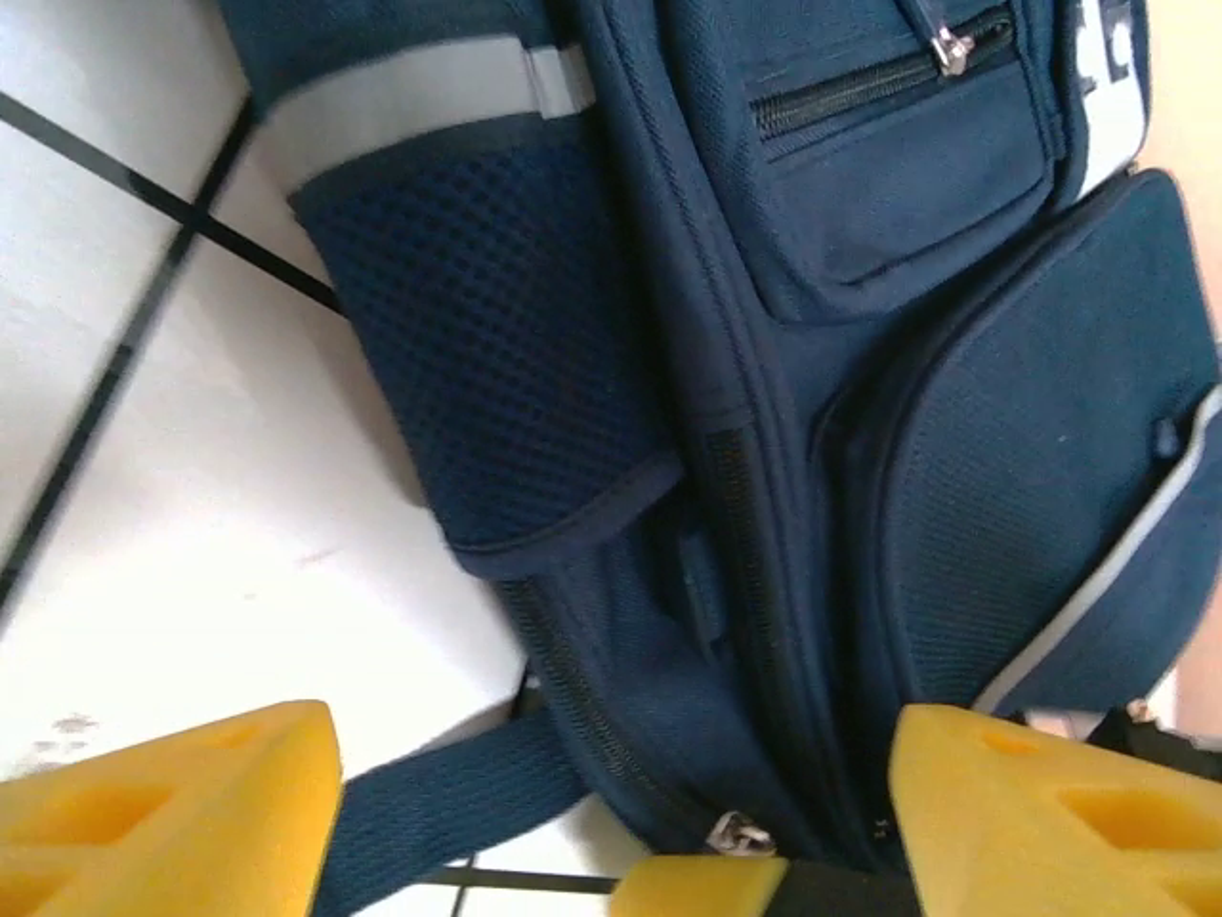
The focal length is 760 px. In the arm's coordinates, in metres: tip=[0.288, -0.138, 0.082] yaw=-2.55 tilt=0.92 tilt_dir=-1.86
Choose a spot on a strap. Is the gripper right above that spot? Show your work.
Strap: at (426, 810)
Spot straight below the gripper: (347, 660)
Error right in the picture ≈ 0.016 m
Error up in the picture ≈ -0.032 m
Picture right, in the arm's axes = (cos(yaw), sin(yaw)) = (cos(-2.55), sin(-2.55)) = (-0.830, -0.558)
Picture up, in the arm's axes = (-sin(yaw), cos(yaw)) = (0.558, -0.830)
Move = error right × picture right + error up × picture up = 0.016 × (-0.830, -0.558) + (-0.032) × (0.558, -0.830) = (-0.031, 0.018) m
New position = tip + move = (0.288, -0.138) + (-0.031, 0.018) = (0.257, -0.120) m
Length of the move = √((-0.031)² + 0.018²) = 0.036 m
Lined up (within 0.02 m)? 0.036 ≥ 0.02, so no
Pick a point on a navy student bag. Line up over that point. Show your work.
Navy student bag: at (783, 325)
Spot straight below the gripper: (347, 660)
Error right in the picture ≈ 0.059 m
Error up in the picture ≈ 0.065 m
Picture right, in the arm's axes = (cos(yaw), sin(yaw)) = (cos(-2.55), sin(-2.55)) = (-0.830, -0.558)
Picture up, in the arm's axes = (-sin(yaw), cos(yaw)) = (0.558, -0.830)
Move = error right × picture right + error up × picture up = 0.059 × (-0.830, -0.558) + 0.065 × (0.558, -0.830) = (-0.013, -0.087) m
New position = tip + move = (0.288, -0.138) + (-0.013, -0.087) = (0.275, -0.225) m
Length of the move = √((-0.013)² + (-0.087)²) = 0.088 m
Lined up to begin with (within 0.02 m)? 0.088 ≥ 0.02, so no
